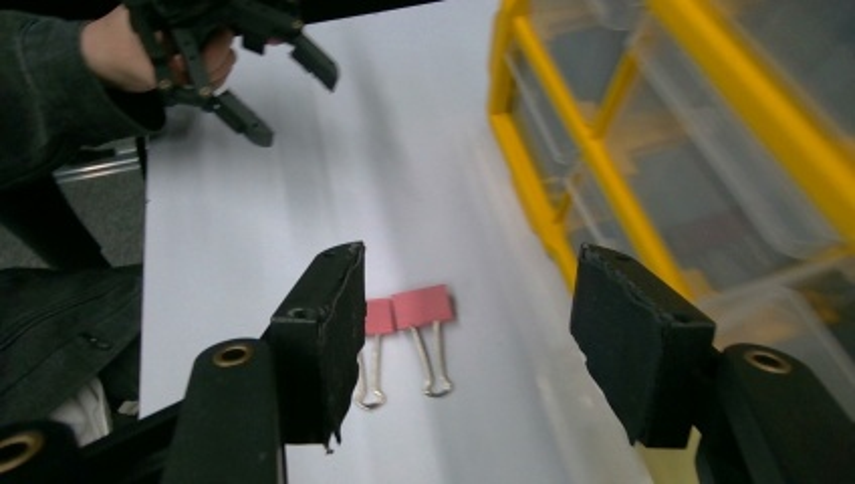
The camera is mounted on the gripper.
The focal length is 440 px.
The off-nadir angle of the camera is 29°.
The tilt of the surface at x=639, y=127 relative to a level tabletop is 89°.
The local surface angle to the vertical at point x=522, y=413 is 90°.
